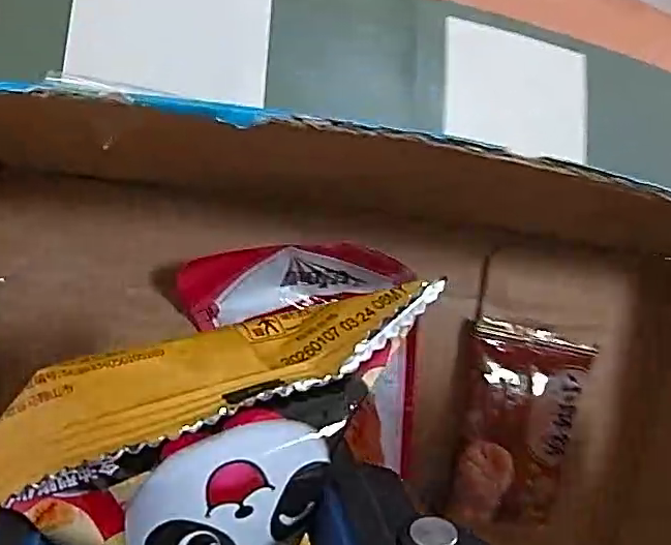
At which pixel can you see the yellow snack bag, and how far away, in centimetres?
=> (179, 390), 9.6 cm
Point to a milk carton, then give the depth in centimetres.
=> no milk carton in view
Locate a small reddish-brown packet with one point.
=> (522, 424)
